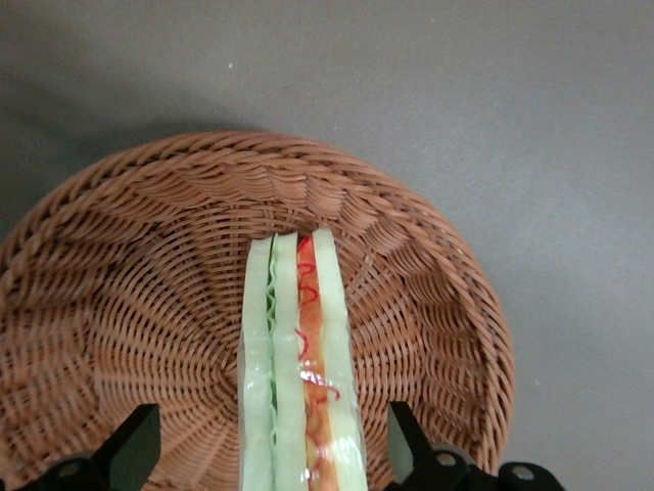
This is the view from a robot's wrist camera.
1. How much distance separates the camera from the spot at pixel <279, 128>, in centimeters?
22.9
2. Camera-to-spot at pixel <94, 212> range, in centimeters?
19.4
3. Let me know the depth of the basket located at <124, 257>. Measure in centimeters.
23.1
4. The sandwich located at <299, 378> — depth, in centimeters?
16.3
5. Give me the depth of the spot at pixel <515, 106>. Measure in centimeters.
23.0
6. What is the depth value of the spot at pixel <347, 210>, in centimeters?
20.8
